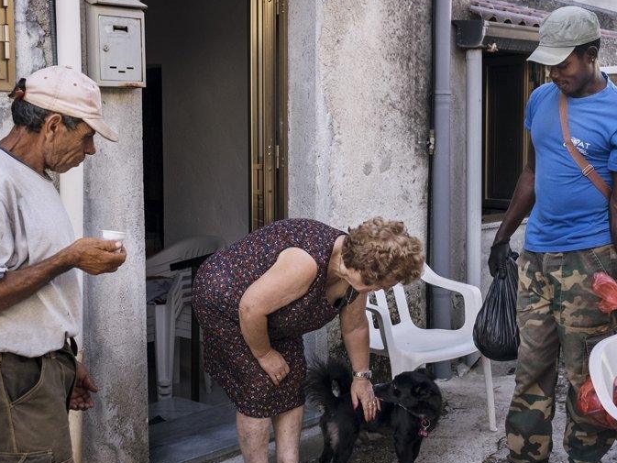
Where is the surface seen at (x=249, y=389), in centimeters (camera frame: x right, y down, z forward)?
(-25, 67, 362)

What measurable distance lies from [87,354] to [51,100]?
1.58m

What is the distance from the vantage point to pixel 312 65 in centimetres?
459

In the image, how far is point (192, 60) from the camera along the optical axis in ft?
22.0

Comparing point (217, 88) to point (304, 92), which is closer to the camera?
point (304, 92)

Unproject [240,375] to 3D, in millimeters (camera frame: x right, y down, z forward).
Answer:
(-285, 606, 3598)

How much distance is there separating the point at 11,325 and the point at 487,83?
17.5 feet

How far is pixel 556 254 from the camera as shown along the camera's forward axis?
11.5 feet

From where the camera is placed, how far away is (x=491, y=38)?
5503 mm

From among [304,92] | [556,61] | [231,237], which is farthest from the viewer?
[231,237]

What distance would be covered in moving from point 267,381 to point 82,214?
1031 millimetres

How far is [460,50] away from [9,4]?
307 cm

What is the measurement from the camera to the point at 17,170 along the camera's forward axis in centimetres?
233

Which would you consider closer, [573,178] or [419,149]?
[573,178]

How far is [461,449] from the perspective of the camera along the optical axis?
4.42 m

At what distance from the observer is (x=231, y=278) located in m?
3.44

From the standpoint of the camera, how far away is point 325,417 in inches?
150

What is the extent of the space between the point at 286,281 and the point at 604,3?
10.2 meters

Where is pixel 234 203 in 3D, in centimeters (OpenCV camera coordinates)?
(-55, -21, 638)

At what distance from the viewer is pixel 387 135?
503 cm

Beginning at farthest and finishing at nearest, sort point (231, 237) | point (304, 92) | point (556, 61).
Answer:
point (231, 237) > point (304, 92) > point (556, 61)

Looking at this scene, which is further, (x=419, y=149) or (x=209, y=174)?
(x=209, y=174)

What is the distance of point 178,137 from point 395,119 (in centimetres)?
249
